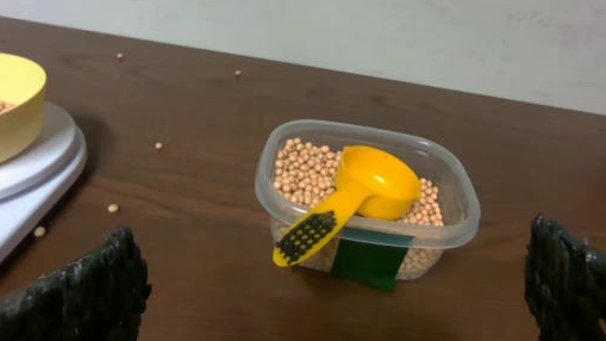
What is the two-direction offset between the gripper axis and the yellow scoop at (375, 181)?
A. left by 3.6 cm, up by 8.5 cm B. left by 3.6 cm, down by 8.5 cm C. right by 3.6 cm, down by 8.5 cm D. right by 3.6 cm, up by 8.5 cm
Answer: C
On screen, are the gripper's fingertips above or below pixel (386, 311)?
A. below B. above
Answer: B
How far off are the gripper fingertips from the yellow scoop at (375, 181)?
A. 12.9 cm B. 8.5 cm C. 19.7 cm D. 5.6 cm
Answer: C
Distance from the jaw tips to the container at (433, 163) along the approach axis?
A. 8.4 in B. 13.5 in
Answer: A
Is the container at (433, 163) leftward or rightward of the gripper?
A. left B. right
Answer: B
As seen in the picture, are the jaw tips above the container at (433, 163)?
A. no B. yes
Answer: A
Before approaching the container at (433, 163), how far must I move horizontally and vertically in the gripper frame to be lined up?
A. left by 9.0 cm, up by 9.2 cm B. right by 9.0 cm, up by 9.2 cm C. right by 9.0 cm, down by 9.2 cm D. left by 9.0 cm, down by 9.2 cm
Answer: C
